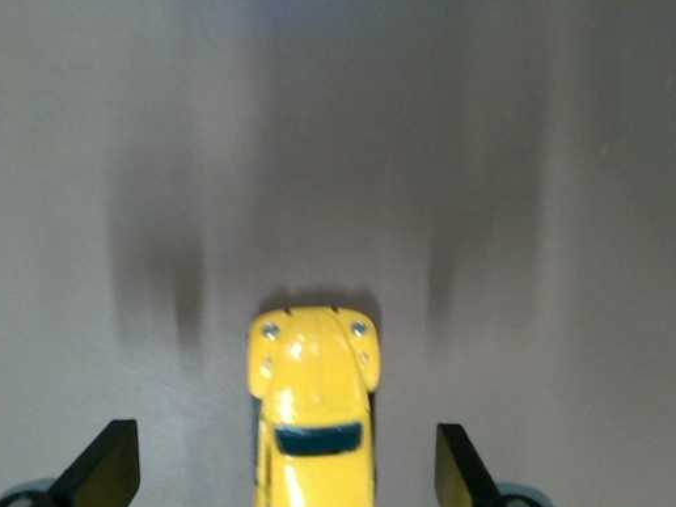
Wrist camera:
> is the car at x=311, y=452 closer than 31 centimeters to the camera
yes
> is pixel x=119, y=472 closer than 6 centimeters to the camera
no
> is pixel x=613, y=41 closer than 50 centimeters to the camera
yes
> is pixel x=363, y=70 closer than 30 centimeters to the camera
yes
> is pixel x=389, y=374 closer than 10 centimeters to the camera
no
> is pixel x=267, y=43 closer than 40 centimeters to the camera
yes
